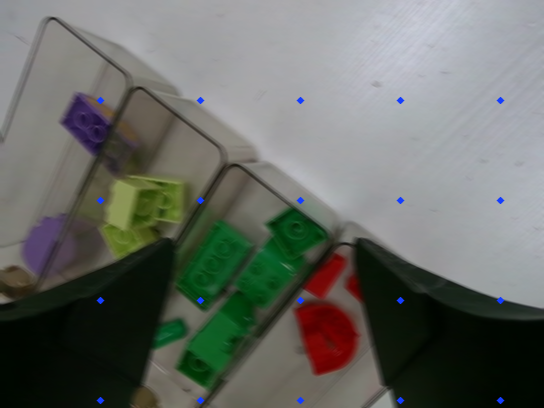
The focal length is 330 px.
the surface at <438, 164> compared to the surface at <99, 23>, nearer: surface at <438, 164>
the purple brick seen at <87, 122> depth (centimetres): 26.5
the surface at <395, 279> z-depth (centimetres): 9.6
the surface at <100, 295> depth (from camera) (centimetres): 9.0
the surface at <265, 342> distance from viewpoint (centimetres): 27.8
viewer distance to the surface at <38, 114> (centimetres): 30.0
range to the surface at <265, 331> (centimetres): 21.0
